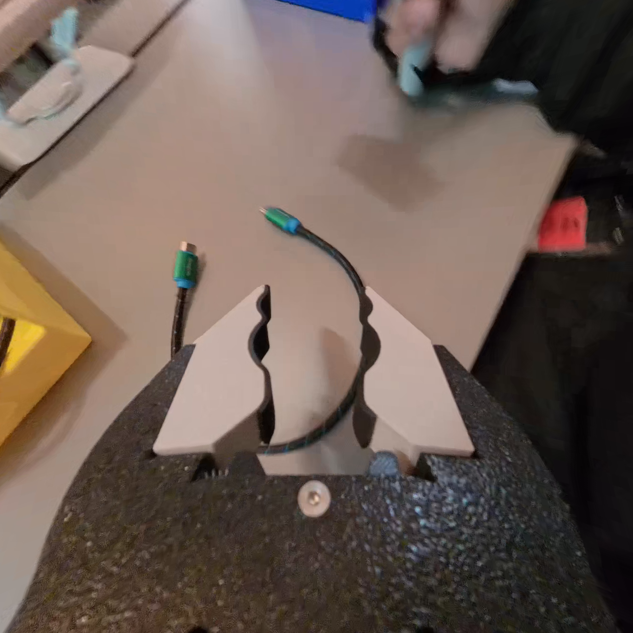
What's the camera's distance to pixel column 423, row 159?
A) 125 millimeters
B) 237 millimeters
B

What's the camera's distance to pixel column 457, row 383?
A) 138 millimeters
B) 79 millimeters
B

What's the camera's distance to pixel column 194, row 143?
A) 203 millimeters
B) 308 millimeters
B

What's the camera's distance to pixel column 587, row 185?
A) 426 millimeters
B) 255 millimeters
B

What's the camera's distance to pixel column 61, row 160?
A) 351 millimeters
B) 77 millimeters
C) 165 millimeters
A

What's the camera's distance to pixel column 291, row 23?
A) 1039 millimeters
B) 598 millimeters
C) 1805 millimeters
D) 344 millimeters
D

